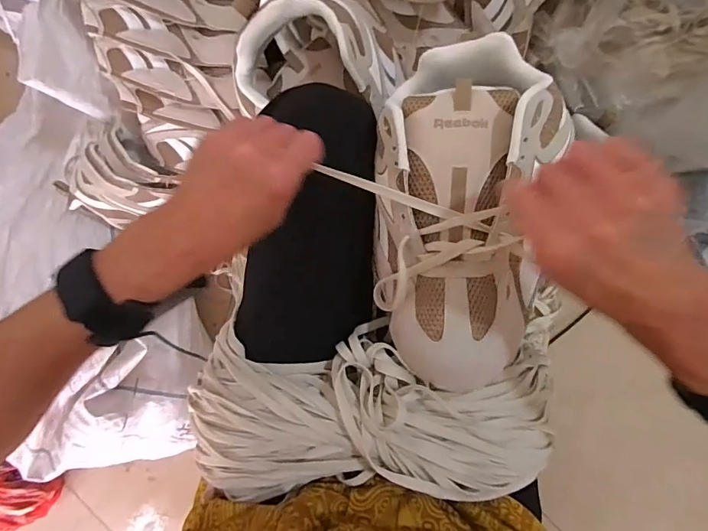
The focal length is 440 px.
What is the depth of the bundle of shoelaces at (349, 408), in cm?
36.9
